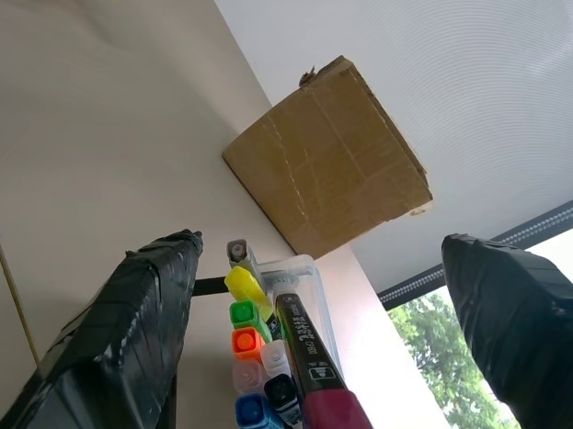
The image puts the spot at (x=119, y=40) at a depth of 309 mm.
From the lens, the spot at (x=59, y=36) is about 249 mm away.
Of the spot at (x=14, y=305) and the spot at (x=330, y=230), the camera is farther from the spot at (x=330, y=230).
The spot at (x=336, y=129) is at a depth of 321 mm.
The spot at (x=327, y=156) sits 330 mm from the camera.
The image puts the spot at (x=264, y=163) at a depth of 340 mm.
